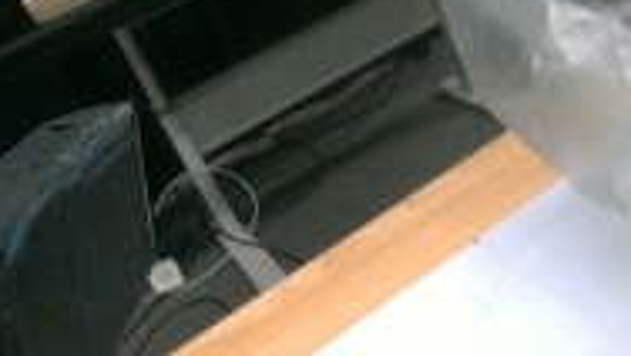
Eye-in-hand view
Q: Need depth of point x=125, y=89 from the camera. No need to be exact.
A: Roughly 159 centimetres.
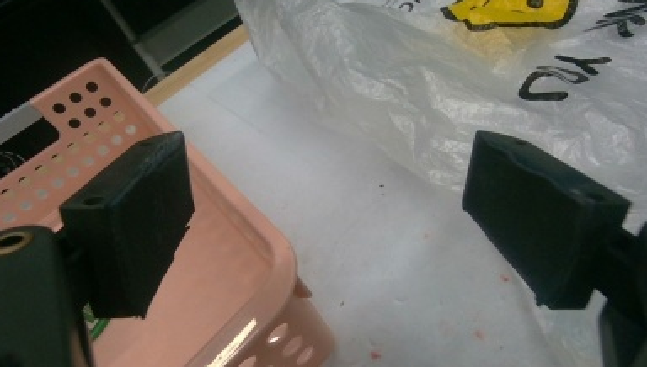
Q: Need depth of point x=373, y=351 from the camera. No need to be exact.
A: Roughly 16 centimetres.
